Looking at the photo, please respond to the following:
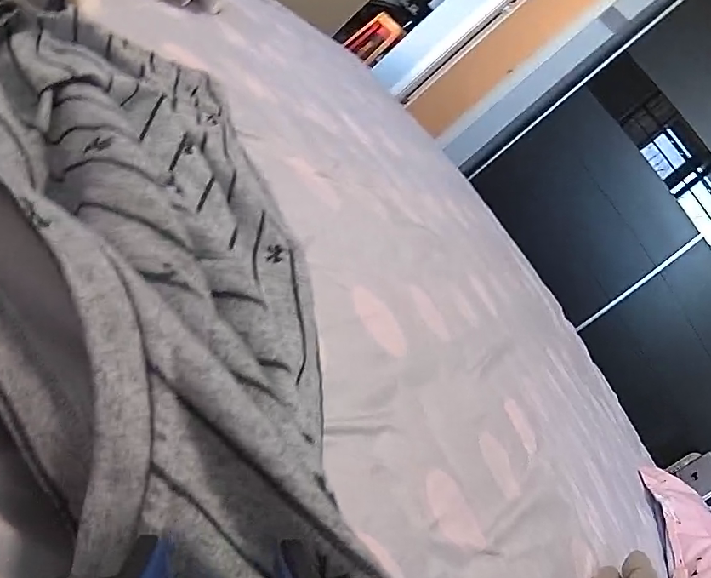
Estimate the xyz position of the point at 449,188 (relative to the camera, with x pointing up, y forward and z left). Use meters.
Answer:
(0.208, 1.281, -0.197)

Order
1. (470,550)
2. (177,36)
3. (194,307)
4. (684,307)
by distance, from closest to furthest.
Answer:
(194,307) → (470,550) → (177,36) → (684,307)

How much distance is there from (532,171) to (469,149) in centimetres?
27.9

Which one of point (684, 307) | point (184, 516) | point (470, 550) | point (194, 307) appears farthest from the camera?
point (684, 307)

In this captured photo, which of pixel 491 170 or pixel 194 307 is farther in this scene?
pixel 491 170

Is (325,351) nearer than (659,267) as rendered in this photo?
Yes

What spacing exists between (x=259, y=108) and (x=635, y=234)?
207.1 cm

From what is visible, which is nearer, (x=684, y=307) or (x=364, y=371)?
(x=364, y=371)

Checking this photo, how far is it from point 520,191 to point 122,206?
2.474 metres

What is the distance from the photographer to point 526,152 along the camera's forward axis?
2.564 meters

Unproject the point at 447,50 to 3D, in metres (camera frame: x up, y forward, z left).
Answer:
(1.294, 3.245, -0.542)

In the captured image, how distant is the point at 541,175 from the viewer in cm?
252.4

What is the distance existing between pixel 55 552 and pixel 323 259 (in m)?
0.377

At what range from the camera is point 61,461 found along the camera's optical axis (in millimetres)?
178

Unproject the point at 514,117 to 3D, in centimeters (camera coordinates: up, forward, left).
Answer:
(72.0, 251.0, -67.9)

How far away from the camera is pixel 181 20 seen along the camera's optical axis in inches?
28.16

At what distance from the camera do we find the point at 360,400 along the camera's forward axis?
430 mm

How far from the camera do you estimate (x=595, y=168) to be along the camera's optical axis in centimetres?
242.3

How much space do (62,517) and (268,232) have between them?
0.888 ft

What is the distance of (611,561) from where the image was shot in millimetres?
661

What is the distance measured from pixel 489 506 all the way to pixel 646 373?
207.6 cm

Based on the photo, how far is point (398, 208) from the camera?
2.738 ft

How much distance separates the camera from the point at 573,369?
1.120 meters
